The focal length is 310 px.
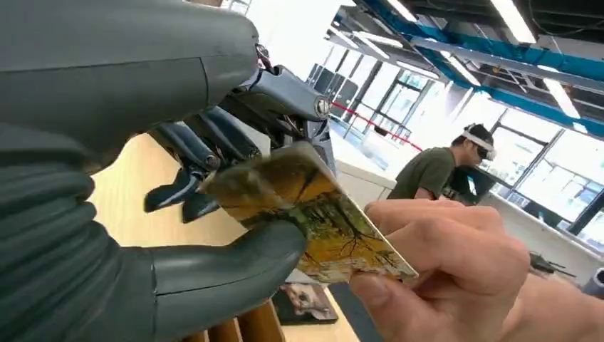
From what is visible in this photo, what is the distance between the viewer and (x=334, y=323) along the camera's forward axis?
55.9cm

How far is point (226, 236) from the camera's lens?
642mm

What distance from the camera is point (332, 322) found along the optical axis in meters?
0.556
